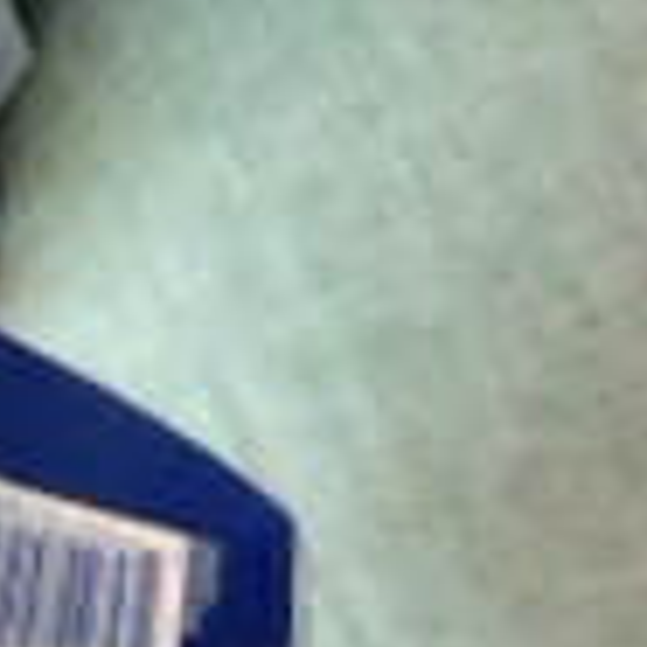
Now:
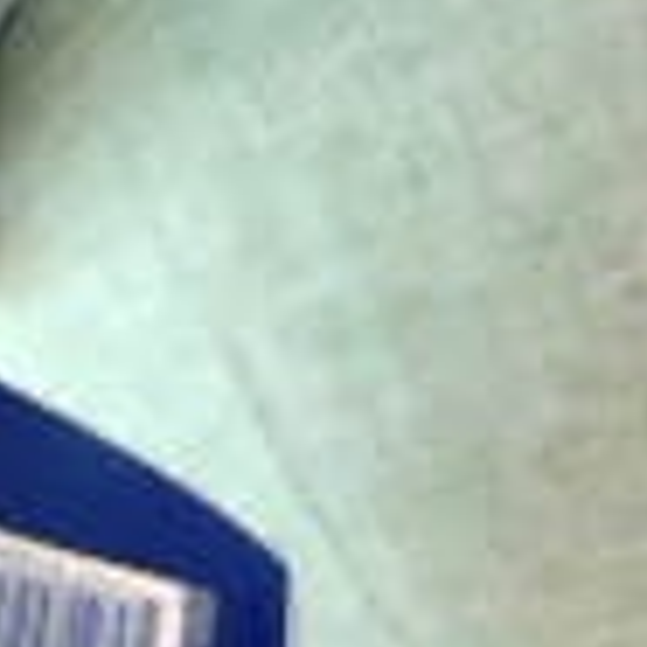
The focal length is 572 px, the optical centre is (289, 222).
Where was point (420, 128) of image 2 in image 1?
[381, 177]
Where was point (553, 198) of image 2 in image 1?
[504, 236]
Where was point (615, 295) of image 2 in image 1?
[572, 326]
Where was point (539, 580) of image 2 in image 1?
[516, 615]
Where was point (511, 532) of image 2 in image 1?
[484, 564]
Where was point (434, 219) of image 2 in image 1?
[396, 260]
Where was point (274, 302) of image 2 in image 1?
[256, 341]
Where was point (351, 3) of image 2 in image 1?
[319, 66]
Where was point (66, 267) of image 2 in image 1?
[71, 310]
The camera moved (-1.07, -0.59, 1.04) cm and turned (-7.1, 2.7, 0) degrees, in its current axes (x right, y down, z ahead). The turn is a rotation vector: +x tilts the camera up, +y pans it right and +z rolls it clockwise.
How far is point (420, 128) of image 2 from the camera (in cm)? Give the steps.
Same point in image 1: (381, 177)
Lens distortion: small
With the camera's turn undone = (381, 177) rotated by (7.1, -2.7, 0) degrees = (355, 105)
Parallax in x = 355 - 420 = -65 px
Pixels from centre = 355 - 289 = 66 px
Depth = (focal length * move right - pixels from centre * move ahead) / parallax = (572 * (-1.07) - 66 * 1.04) / (-65) = (-612.04 - 68.64) / (-65) = -680.68 / (-65) = 10.5 cm
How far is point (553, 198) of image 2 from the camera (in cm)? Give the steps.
Same point in image 1: (504, 236)
Lens distortion: too large to triangulate
Depth ≈ 9.3 cm
